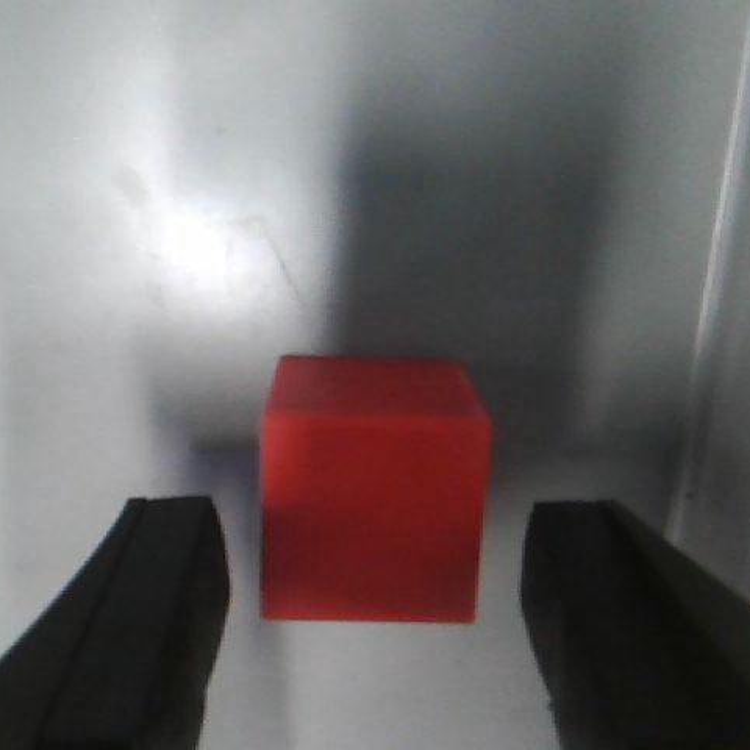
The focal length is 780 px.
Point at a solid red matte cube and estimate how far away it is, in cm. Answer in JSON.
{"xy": [372, 444], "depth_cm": 11.7}
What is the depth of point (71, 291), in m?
0.147
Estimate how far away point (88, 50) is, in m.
0.136
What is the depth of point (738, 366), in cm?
15.0
